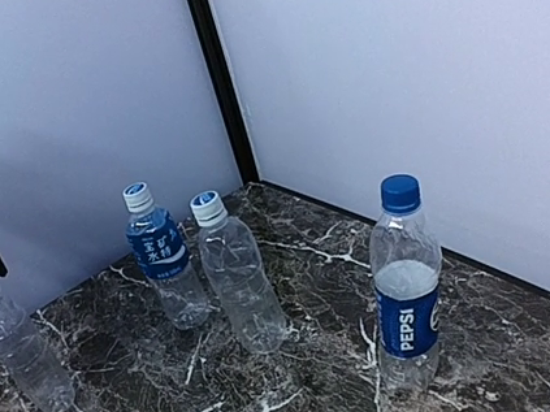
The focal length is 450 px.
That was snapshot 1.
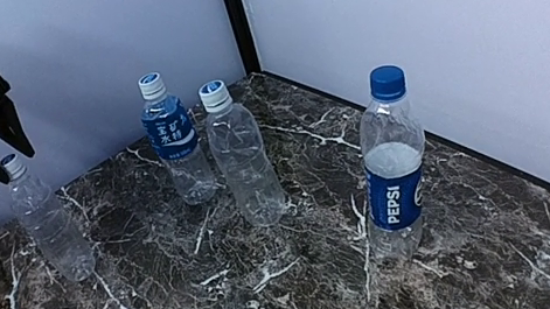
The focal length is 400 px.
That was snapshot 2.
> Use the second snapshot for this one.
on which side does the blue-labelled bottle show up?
Left.
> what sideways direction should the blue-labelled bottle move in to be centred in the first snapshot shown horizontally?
Right.
